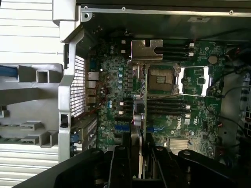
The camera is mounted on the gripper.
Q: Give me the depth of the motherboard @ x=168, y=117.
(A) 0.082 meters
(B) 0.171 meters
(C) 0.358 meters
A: (C) 0.358 meters
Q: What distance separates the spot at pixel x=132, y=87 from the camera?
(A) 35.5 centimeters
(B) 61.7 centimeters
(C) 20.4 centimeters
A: (A) 35.5 centimeters
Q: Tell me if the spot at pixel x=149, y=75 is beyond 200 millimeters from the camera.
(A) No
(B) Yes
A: (B) Yes
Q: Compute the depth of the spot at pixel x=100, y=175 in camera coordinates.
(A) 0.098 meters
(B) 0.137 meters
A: (A) 0.098 meters
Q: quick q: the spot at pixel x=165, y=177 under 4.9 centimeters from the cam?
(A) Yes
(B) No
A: (B) No
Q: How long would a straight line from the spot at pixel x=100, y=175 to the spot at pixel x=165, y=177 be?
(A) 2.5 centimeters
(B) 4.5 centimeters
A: (B) 4.5 centimeters
